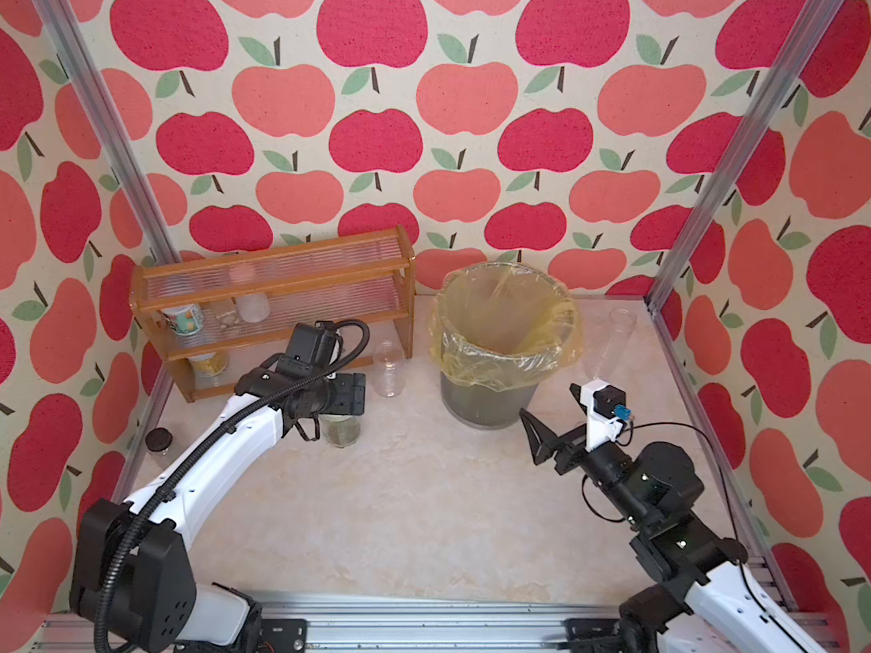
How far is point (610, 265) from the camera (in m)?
1.20
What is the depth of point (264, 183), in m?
1.03
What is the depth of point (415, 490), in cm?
92.1
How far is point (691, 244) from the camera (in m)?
1.12
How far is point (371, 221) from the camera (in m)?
1.10
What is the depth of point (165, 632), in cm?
43.7
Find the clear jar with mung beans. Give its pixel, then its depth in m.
(388, 356), 0.993 m
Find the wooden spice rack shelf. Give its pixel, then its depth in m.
(192, 314), 0.930 m
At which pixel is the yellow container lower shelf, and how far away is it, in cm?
(211, 363), 103.4 cm
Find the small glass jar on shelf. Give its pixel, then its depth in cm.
(230, 324), 96.4 cm
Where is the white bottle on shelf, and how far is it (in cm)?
(253, 307), 97.1 cm
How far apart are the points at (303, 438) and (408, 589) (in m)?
0.33
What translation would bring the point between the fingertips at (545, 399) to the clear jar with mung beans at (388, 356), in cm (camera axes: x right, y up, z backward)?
-23.9, 5.8, -25.8
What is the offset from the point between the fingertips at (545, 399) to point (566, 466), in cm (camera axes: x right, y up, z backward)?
0.8, -8.5, 6.5
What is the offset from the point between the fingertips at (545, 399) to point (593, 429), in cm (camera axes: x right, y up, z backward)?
2.9, -2.7, 10.3
